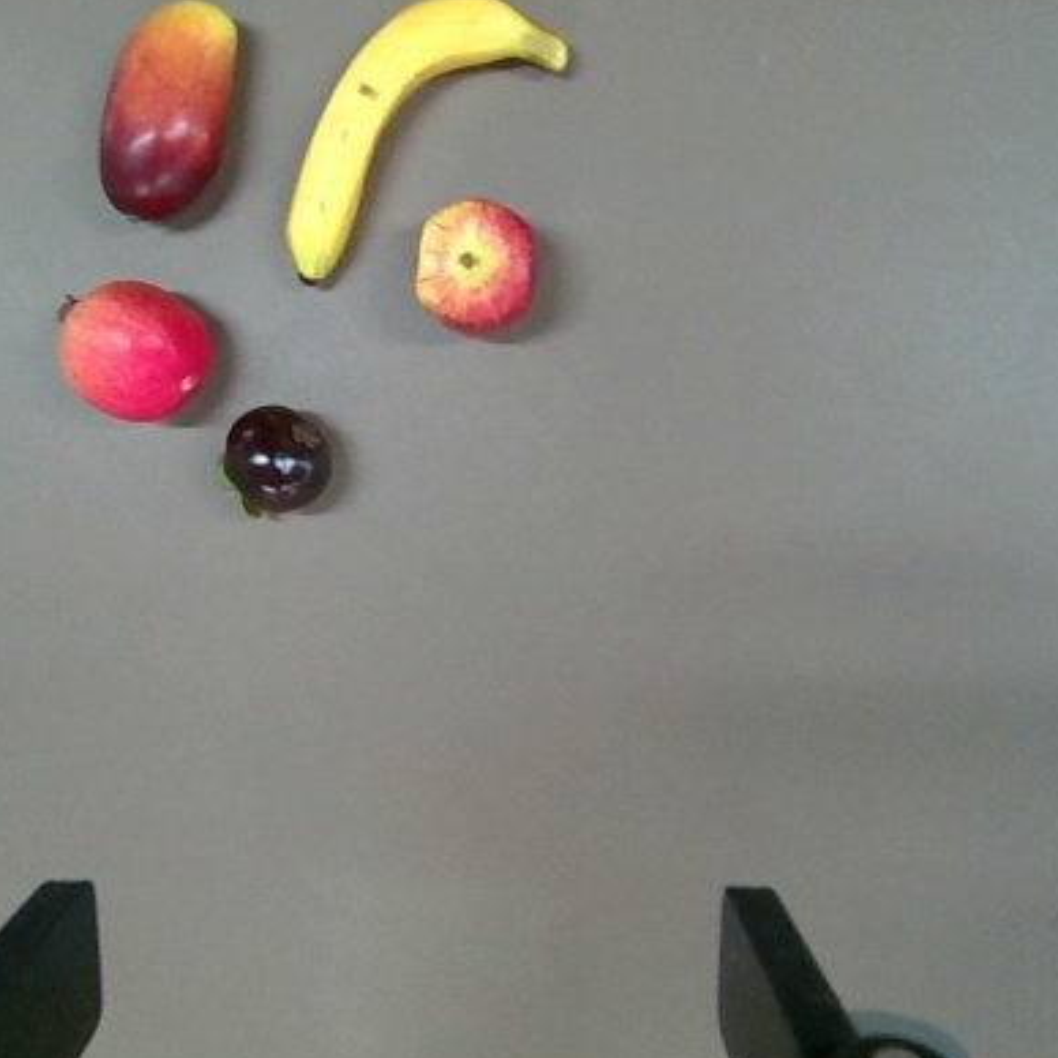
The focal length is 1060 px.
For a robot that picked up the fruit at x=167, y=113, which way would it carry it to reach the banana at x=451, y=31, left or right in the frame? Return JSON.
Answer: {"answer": "right"}
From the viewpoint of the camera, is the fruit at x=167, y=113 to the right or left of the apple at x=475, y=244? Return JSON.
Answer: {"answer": "left"}
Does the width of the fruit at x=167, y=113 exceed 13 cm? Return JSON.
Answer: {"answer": false}
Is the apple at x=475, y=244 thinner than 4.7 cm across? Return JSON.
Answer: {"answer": false}
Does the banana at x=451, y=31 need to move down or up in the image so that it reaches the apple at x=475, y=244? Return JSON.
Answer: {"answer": "down"}
